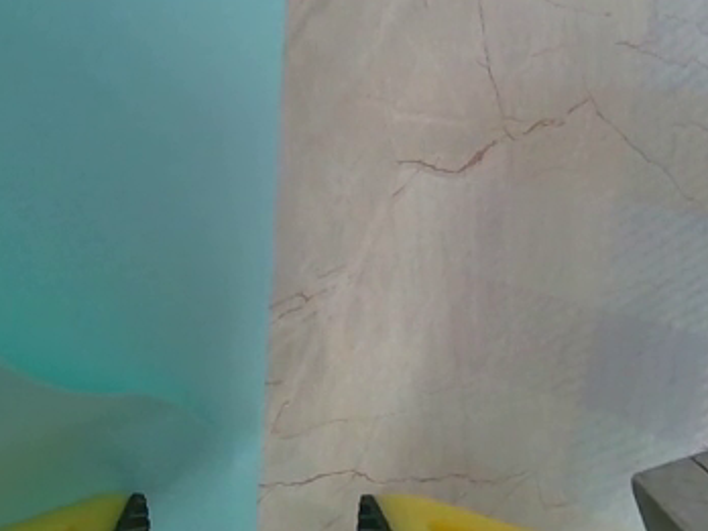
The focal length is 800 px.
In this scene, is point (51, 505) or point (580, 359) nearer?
point (51, 505)

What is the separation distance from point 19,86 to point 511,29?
3.78 inches

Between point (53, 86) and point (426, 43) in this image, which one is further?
point (426, 43)

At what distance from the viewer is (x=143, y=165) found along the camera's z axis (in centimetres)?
8.1

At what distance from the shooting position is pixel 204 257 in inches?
3.61

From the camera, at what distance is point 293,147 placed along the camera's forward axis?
10.3 cm

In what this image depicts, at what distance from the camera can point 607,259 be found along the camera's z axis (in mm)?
204

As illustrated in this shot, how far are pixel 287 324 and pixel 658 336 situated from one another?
0.174 m

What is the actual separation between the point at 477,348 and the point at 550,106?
1.94 inches

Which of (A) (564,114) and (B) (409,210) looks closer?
(B) (409,210)

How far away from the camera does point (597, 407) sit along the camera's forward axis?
22.3cm

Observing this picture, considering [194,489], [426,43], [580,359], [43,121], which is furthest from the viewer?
[580,359]

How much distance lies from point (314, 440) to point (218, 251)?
4.1cm

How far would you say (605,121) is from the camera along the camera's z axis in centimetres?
18.4

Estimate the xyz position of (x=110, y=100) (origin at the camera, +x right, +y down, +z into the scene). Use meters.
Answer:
(-0.024, -0.016, 0.076)

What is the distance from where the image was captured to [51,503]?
83mm

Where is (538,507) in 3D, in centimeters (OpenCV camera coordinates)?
(4.4, 5.9, 20.4)

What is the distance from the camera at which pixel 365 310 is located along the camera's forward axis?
0.125 m

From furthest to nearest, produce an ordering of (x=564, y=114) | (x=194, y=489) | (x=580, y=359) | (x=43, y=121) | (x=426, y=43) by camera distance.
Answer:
(x=580, y=359) > (x=564, y=114) > (x=426, y=43) > (x=194, y=489) > (x=43, y=121)

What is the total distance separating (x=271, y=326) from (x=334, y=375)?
0.018 metres

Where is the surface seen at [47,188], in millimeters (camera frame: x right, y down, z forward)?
(-29, -7, 73)

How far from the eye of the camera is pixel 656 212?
0.226 m

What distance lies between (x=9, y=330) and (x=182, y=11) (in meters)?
0.037
